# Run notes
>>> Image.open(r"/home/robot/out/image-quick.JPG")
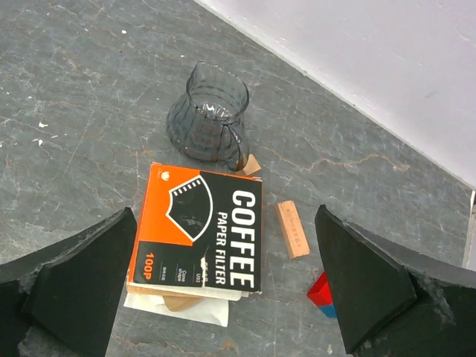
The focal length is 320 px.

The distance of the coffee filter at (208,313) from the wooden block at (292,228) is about 5.9 in.
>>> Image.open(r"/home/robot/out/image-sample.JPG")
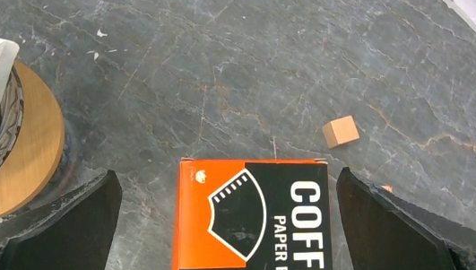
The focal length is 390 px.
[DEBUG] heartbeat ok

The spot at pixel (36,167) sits 10.2 in from the camera.
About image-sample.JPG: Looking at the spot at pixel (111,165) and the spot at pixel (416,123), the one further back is the spot at pixel (416,123).
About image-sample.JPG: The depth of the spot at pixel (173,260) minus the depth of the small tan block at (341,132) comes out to -2.6 in.
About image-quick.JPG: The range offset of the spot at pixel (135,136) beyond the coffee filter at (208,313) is 2.7 in.
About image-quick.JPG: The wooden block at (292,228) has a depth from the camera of 16.6 in.
